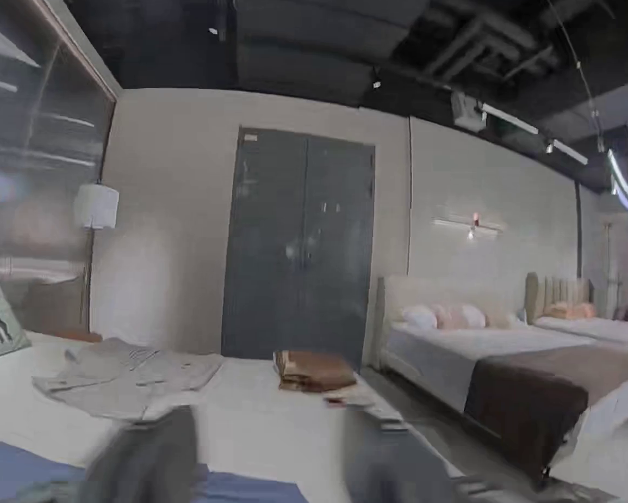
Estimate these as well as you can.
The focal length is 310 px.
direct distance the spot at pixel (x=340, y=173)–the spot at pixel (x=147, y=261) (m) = 2.13
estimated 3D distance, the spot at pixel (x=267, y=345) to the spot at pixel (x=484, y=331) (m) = 2.09
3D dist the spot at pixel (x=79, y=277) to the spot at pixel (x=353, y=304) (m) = 2.69
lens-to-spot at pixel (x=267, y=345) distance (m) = 2.90
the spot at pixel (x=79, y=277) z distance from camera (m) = 2.24
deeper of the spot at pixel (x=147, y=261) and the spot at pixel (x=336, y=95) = spot at pixel (x=336, y=95)
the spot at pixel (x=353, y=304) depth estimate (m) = 3.13
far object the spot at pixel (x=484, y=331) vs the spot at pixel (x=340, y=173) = spot at pixel (x=340, y=173)
